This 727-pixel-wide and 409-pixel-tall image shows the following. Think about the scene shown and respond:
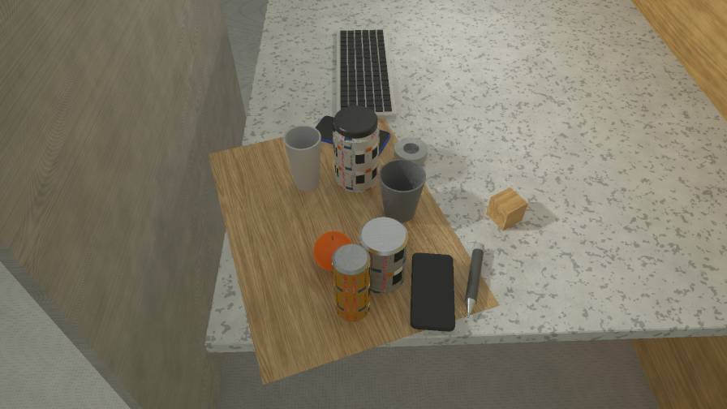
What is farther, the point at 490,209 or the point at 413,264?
the point at 490,209

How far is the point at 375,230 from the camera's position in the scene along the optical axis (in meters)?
0.778

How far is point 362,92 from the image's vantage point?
3.831 ft

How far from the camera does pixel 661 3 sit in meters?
1.344

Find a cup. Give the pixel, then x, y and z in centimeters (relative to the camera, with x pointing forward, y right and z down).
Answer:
[304,157], at (91.0, -10.3, -8.2)

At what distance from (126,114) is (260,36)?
195.0 cm

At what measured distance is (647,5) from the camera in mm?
1409

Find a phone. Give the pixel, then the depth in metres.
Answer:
(432, 292), 0.825 metres

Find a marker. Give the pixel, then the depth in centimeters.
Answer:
[474,277], 83.2 centimeters

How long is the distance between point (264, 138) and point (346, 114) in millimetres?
259

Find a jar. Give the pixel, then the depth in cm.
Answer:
(356, 148), 89.4 cm

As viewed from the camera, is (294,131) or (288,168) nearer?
(294,131)

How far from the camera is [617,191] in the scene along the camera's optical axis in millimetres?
985

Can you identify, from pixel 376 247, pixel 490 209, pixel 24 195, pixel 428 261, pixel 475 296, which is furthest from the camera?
pixel 490 209

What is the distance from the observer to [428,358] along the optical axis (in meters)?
1.503

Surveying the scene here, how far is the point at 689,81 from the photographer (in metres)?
1.222

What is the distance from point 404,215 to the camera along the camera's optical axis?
2.998 ft

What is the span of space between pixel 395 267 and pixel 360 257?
87mm

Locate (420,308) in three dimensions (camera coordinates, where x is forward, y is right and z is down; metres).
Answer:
(0.805, 0.089, 0.161)

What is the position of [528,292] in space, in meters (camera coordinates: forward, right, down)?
(0.835, 0.265, 0.141)

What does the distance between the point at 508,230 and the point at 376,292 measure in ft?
0.885
